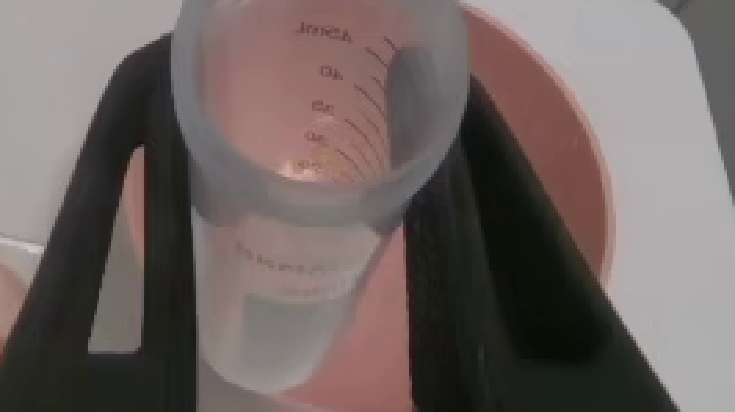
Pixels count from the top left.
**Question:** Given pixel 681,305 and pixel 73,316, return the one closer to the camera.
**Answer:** pixel 73,316

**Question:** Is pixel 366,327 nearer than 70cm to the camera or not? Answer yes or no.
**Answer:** yes

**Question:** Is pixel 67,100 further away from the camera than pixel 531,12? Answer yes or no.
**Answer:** no

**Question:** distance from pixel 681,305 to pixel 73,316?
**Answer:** 32.1cm

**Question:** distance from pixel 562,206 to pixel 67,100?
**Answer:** 18.9cm

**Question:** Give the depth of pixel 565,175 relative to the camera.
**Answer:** 30.3cm

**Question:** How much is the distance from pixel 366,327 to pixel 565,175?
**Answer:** 8.5cm

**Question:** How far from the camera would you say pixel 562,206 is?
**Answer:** 30.2cm

